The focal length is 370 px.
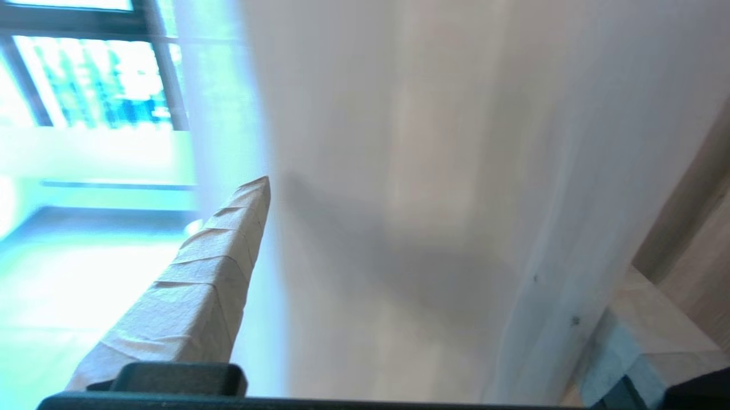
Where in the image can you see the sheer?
(410, 170)

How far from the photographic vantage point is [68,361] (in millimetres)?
1458
